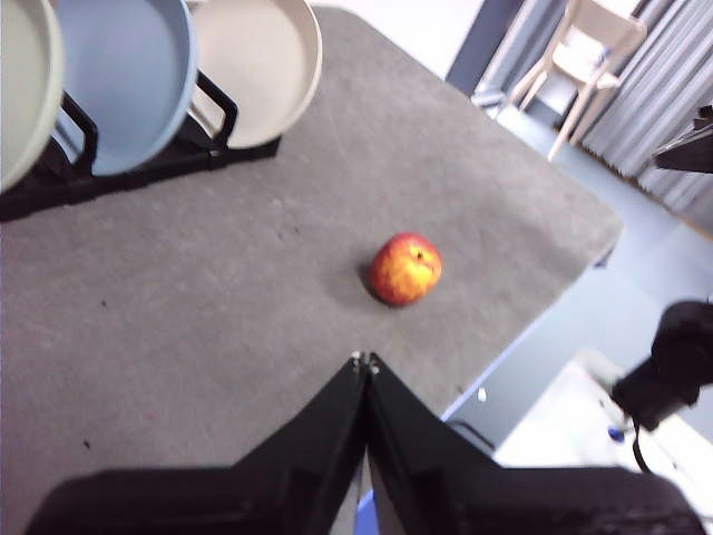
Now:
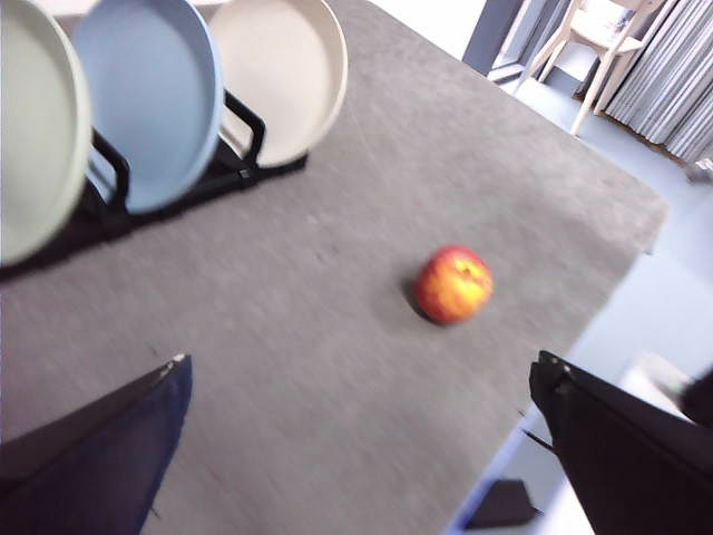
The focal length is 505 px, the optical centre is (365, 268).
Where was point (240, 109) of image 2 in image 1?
[214, 92]
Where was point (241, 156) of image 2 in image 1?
[212, 137]
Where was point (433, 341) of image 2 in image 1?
[383, 321]
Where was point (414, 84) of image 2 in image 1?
[390, 91]
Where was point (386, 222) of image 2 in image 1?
[348, 211]
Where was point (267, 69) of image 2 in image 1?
[243, 57]
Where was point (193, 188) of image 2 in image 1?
[159, 158]
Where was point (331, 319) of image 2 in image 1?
[285, 292]
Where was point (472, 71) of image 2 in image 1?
[449, 87]
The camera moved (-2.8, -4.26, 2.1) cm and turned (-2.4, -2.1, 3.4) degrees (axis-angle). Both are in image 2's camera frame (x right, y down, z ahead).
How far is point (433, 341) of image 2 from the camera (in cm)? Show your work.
In image 1: (383, 321)
Lens distortion: small
Without the rotation = (383, 321) rotated by (2.4, 2.1, -3.4) degrees = (404, 298)
Parallax in y = 298 − 341 = -43 px
Pixels from centre = 298 − 268 = 30 px
Depth = (focal length × move down − pixels from centre × move ahead) ÷ parallax = (505 × (-4.26) − 30 × 2.1) ÷ (-43) = (-2151.3 − 63) ÷ (-43) = -2214.3 ÷ (-43) = 51.5 cm
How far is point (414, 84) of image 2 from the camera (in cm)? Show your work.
In image 1: (390, 91)
Lens distortion: small
Without the rotation = (390, 91) rotated by (2.4, 2.1, -3.4) degrees = (398, 65)
Parallax in y = 65 − 84 = -19 px
Pixels from centre = 65 − 268 = -203 px
Depth = (focal length × move down − pixels from centre × move ahead) ÷ parallax = (505 × (-4.26) − (-203) × 2.1) ÷ (-19) = (-2151.3 − (-426.3)) ÷ (-19) = -1725 ÷ (-19) = 90.8 cm
